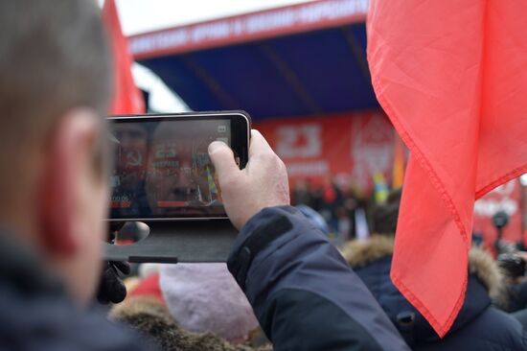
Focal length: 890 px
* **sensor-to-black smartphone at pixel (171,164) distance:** 63 centimetres
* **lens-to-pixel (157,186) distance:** 63 centimetres
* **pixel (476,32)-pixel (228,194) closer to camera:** pixel (228,194)
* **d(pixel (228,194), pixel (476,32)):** 31 centimetres
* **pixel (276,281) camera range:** 56 centimetres
